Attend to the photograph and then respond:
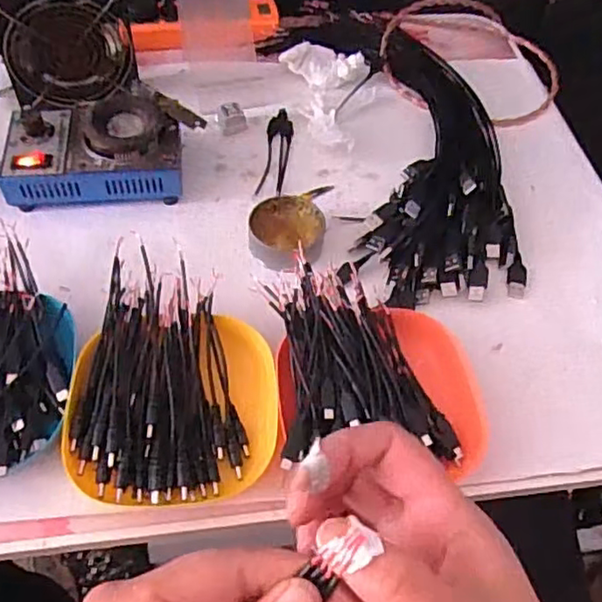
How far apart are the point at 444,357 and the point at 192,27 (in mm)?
439

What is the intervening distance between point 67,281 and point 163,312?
0.268 ft

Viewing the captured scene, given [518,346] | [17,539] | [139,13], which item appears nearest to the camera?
[17,539]

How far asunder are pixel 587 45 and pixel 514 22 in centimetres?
10.3

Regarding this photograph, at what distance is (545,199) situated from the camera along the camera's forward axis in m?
0.59

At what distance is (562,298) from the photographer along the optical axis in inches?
20.62

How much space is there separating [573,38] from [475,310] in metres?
0.52

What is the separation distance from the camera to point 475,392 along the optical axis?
441 millimetres

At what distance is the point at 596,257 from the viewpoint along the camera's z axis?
553mm

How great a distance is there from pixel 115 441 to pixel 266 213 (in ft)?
0.76

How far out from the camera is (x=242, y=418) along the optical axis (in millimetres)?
441

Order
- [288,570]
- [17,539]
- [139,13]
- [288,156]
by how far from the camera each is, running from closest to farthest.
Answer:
1. [288,570]
2. [17,539]
3. [288,156]
4. [139,13]

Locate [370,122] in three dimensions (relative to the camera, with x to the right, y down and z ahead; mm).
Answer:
(70, -179, 636)

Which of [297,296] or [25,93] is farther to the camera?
[25,93]

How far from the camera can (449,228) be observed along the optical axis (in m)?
0.53

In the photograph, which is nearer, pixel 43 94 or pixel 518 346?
pixel 518 346

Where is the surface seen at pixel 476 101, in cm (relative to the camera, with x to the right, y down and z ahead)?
(18.0, -20.4, 64.7)

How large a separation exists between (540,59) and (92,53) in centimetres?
48.4

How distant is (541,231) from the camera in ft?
1.85

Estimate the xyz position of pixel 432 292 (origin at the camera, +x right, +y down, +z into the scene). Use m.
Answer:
(0.107, -0.007, 0.512)

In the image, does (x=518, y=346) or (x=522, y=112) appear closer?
(x=518, y=346)

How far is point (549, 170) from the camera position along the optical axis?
0.62 m

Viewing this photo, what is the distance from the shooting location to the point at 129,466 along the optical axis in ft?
1.32
